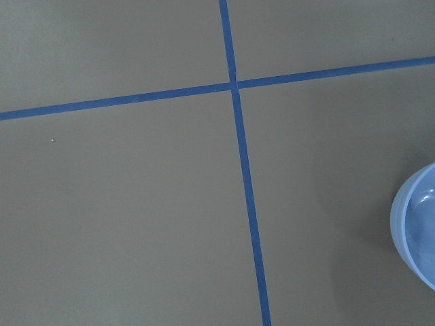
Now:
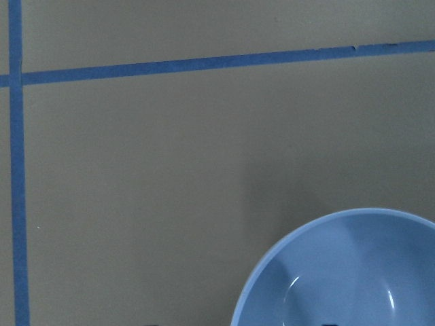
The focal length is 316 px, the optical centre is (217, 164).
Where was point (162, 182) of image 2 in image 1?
[329, 145]
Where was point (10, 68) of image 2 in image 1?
[230, 78]
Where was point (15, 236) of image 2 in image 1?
[244, 179]
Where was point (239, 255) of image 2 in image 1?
[378, 187]
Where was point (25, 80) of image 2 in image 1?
[240, 85]
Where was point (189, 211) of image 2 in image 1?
[346, 162]
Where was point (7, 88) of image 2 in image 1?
[230, 91]
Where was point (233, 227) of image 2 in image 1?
[373, 171]
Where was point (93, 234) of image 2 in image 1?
[290, 177]
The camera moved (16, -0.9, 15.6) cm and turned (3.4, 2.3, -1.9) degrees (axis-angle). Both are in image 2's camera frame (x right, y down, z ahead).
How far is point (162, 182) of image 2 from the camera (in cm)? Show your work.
Match in image 1: (329, 145)
Lens distortion: small
Without the rotation = (329, 145) rotated by (-3.4, -2.3, 1.9) degrees = (315, 167)
Shift in x = 315 - 162 = 153 px
Pixels from centre = 315 - 217 = 98 px
Depth = (focal length * move right - pixels from centre * move ahead) / shift = (316 * 16 - 98 * 15.6) / 153 = (5056 - 1528.8) / 153 = 3527.2 / 153 = 23.1 cm
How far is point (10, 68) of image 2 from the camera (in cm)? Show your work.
Match in image 1: (230, 78)
Lens distortion: small
Without the rotation = (230, 78) rotated by (-3.4, -2.3, 1.9) degrees = (220, 98)
Shift in x = 220 - 10 = 210 px
Pixels from centre = 220 - 217 = 3 px
Depth = (focal length * move right - pixels from centre * move ahead) / shift = (316 * 16 - 3 * 15.6) / 210 = (5056 - 46.8) / 210 = 5009.2 / 210 = 23.9 cm
